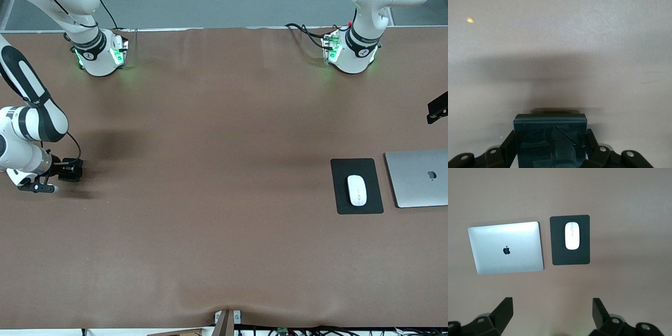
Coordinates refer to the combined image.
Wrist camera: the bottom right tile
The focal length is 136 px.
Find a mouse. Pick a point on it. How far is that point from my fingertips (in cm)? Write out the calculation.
Where the fingertips would meet: at (552, 304), depth ≈ 16.4 cm
Mouse: at (571, 236), depth ≈ 56.3 cm
Forward = object depth - fingertip depth = 56.3 - 16.4 = 39.9 cm
Right of the fingertips ≈ 5.4 cm
Down from the fingertips ≈ -13.3 cm
Distance = √(forward² + right² + down²) = √(39.9² + 5.4² + (-13.3)²) = 42.4 cm
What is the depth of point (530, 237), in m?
0.569
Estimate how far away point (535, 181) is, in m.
0.530
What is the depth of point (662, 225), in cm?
55.3
